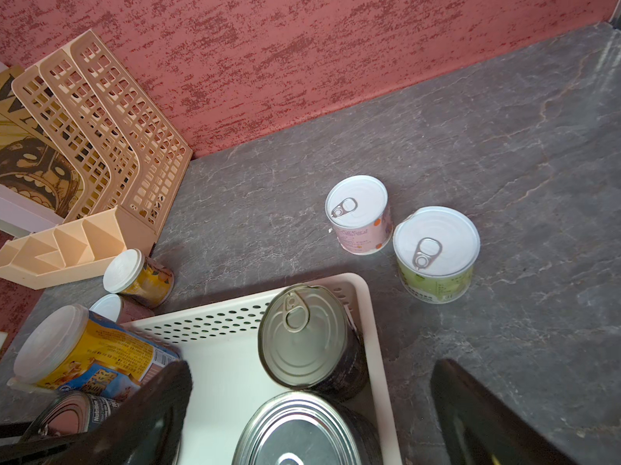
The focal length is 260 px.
range to point 404,304 (mm): 294
camera-nearest of point 417,440 and point 314,90: point 417,440
depth reading for point 46,447 (mm): 179
distance point 381,297 to point 46,447 (mm): 302
